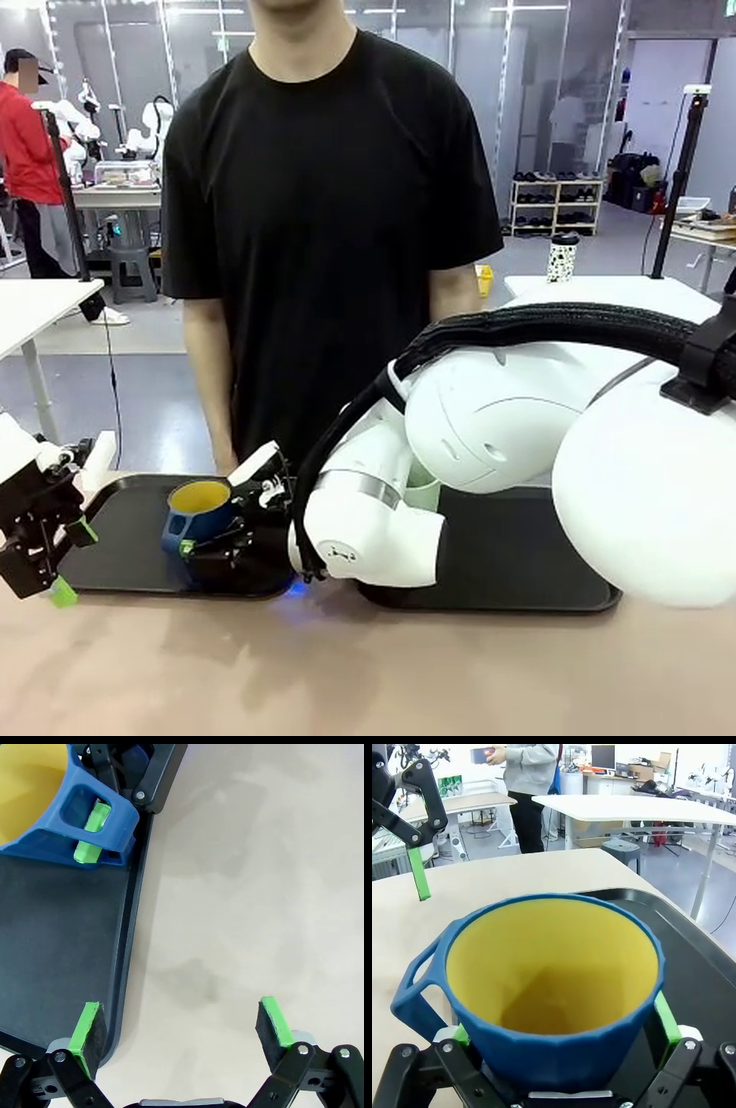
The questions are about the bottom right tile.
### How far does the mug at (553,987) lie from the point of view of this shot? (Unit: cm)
Approximately 14.6 centimeters.

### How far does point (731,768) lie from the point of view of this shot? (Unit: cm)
Approximately 395.2 centimeters.

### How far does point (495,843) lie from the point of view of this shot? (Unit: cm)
Approximately 336.5 centimeters.

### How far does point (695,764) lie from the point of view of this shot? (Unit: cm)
Approximately 391.4 centimeters.

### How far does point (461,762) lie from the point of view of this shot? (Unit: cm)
Approximately 271.3 centimeters.

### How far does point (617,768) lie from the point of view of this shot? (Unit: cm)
Approximately 317.5 centimeters.

